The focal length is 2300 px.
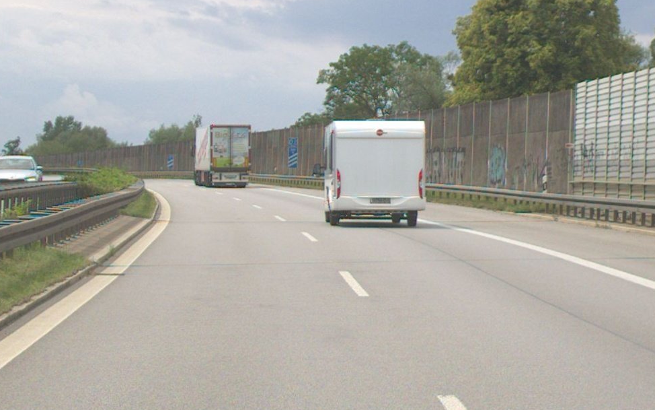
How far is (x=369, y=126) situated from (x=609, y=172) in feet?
60.7

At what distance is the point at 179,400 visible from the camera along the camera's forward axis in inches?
598

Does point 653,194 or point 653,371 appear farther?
point 653,194

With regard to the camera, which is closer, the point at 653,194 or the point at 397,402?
the point at 397,402

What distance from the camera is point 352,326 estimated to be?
2258cm

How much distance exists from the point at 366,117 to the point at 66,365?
38.6 meters

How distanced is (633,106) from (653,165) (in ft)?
14.0

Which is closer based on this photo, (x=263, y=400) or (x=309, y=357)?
(x=263, y=400)

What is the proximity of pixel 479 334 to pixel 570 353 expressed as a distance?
7.50ft

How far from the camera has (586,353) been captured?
762 inches

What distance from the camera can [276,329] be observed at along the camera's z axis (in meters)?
21.7

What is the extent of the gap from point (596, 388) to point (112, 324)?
708 centimetres

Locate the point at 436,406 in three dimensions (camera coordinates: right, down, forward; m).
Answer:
(0.71, 1.30, 15.07)

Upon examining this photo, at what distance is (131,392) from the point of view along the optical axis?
15.7 meters

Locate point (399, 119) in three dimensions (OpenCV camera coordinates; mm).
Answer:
(1749, -2062, 56003)

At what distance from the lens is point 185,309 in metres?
24.8

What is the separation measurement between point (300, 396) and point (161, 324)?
702cm

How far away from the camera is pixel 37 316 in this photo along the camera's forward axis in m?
23.1

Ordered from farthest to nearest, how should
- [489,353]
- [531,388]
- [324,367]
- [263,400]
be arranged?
[489,353], [324,367], [531,388], [263,400]

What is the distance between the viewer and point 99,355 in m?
18.6

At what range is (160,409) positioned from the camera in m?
14.6

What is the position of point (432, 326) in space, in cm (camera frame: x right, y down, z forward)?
(102, 118, 2249)

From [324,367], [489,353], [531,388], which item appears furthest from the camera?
[489,353]
